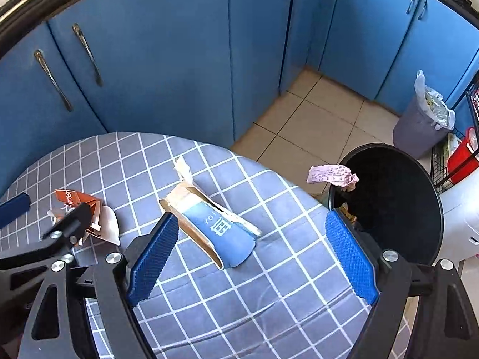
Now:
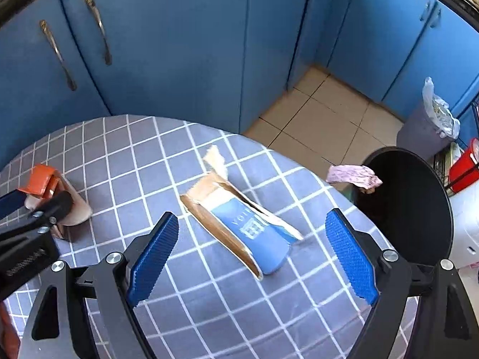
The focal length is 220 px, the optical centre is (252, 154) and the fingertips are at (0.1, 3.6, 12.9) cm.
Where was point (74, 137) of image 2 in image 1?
[72, 154]
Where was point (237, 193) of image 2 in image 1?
[203, 196]
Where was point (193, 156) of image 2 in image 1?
[171, 165]
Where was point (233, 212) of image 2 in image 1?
[204, 212]
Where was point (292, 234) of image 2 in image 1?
[251, 231]
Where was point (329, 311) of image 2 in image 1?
[296, 302]
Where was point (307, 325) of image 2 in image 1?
[274, 315]
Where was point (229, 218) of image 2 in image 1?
[200, 218]
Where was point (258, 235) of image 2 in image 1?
[225, 232]
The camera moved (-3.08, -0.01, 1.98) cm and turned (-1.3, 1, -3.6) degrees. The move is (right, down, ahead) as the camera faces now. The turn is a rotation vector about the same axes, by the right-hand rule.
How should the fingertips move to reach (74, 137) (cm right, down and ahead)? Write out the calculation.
In image 1: (72, 154)
Lens distortion: too large to triangulate
Depth by eye ≈ 16.9 cm
Right of the camera ≈ -18.1 cm
Down from the camera ≈ -1.6 cm
Offset = (right, down, depth) - fingertips = (-18.1, -1.6, 16.9) - (0.1, 3.6, 12.9) = (-18.2, -5.2, 4.0) cm
Would closing now pinch that exact spot? no
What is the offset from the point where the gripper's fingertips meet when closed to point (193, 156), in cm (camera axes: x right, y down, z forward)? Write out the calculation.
In image 1: (171, 165)
Lens distortion: too large to triangulate
Depth by eye ≈ 17.2 cm
Right of the camera ≈ -4.8 cm
Down from the camera ≈ 0.2 cm
Offset = (right, down, depth) - fingertips = (-4.8, 0.2, 17.2) - (0.1, 3.6, 12.9) = (-4.9, -3.4, 4.3) cm
Would closing now pinch that exact spot? no
